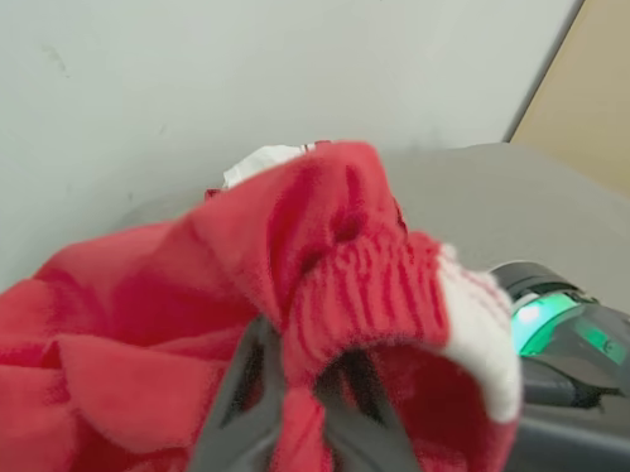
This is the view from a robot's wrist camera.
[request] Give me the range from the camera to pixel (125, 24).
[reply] 653 mm
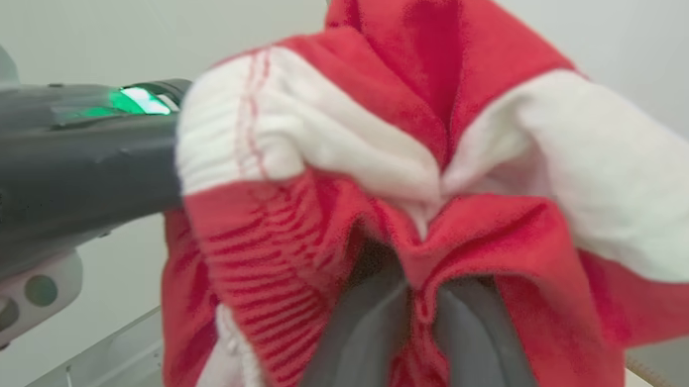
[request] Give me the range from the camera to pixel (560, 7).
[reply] 650 mm
